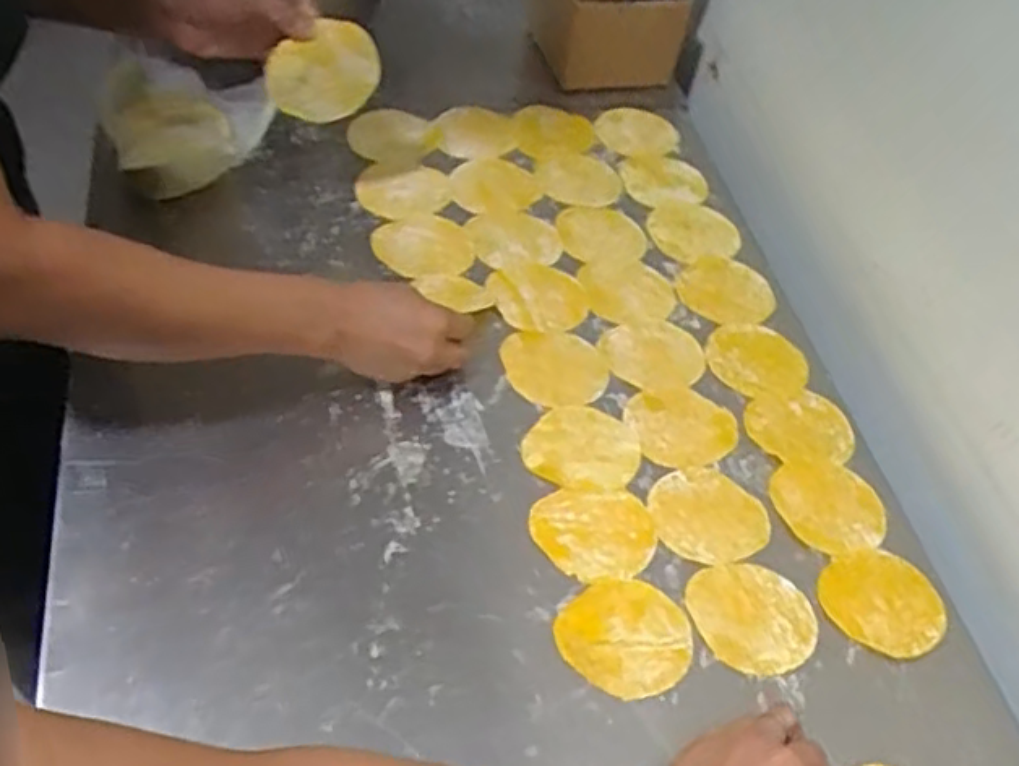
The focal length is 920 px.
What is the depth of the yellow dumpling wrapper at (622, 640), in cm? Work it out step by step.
Endpoints: (553, 639), (693, 639)
Actual size ≈ 9.3 cm
Size in the image = 693 - 553 = 140 px
Depth = focal length · actual size / size in the image = 920 · 9.3 / 140 = 61.1 cm
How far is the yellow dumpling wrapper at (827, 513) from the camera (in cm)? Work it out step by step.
Endpoints: (774, 507), (884, 507)
Actual size ≈ 8.3 cm
Size in the image = 884 - 774 = 110 px
Depth = focal length · actual size / size in the image = 920 · 8.3 / 110 = 69.4 cm
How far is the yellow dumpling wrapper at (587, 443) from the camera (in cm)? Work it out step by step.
Endpoints: (520, 449), (640, 449)
Actual size ≈ 9.2 cm
Size in the image = 640 - 520 = 120 px
Depth = focal length · actual size / size in the image = 920 · 9.2 / 120 = 70.5 cm
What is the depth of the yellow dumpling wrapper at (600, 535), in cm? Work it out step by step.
Endpoints: (529, 533), (656, 533)
Actual size ≈ 9.1 cm
Size in the image = 656 - 529 = 127 px
Depth = focal length · actual size / size in the image = 920 · 9.1 / 127 = 65.9 cm
